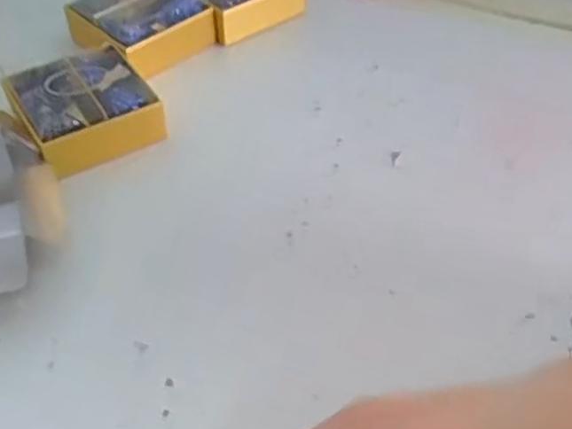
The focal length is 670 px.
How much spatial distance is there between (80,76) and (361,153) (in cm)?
20.9

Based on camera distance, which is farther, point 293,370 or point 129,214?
point 129,214

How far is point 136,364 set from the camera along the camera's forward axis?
0.37 meters

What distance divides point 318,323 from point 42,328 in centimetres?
15.9

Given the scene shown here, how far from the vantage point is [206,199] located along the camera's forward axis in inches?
17.98

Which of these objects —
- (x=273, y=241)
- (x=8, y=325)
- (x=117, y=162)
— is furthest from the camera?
(x=117, y=162)

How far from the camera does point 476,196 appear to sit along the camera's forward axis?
461mm

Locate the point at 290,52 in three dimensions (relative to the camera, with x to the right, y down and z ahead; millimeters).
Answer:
(4, -135, 576)

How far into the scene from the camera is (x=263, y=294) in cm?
40.7

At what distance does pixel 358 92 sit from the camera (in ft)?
1.77

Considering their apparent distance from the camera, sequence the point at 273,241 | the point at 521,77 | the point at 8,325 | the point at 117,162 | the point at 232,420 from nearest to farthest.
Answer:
the point at 232,420, the point at 8,325, the point at 273,241, the point at 117,162, the point at 521,77

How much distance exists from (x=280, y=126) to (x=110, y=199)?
13.6 centimetres

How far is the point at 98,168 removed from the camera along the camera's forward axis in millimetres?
473

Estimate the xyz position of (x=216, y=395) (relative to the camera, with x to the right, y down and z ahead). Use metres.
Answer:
(-0.037, 0.098, 0.361)

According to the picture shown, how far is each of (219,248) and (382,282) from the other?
106 mm

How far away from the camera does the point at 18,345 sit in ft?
1.25

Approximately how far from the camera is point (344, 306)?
40.3 centimetres

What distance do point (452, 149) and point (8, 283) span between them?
1.026 ft

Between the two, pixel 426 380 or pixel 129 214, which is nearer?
pixel 426 380

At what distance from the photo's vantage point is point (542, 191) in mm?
464

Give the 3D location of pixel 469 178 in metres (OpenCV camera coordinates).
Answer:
(0.130, -0.025, 0.476)

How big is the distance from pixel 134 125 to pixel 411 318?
23.2cm

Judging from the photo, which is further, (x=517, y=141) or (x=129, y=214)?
(x=517, y=141)
